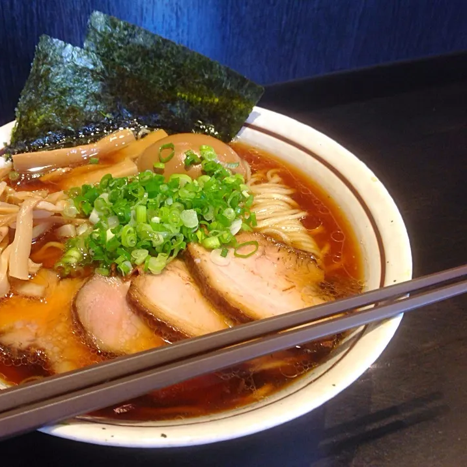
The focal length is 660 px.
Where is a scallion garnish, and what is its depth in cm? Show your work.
Pixel: (157, 215)
Edge pixels: (67, 243), (251, 194)
Span in pixels = √((251 − 67)² + (243 − 194)²) = 190 px
True span ≈ 8.6 cm
Depth = focal length × true span / span in pixels = 660 × 8.6 / 190 = 29.9 cm
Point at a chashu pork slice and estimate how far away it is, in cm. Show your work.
Pixel: (257, 278)
Edge pixels: (189, 269), (320, 284)
Span in pixels = √((320 − 189)² + (284 − 269)²) = 132 px
True span ≈ 5.6 cm
Depth = focal length × true span / span in pixels = 660 × 5.6 / 132 = 28.0 cm
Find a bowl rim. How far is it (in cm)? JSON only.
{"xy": [200, 427], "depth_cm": 22.3}
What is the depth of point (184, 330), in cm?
26.4
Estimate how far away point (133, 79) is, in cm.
35.5
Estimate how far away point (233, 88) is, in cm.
34.5
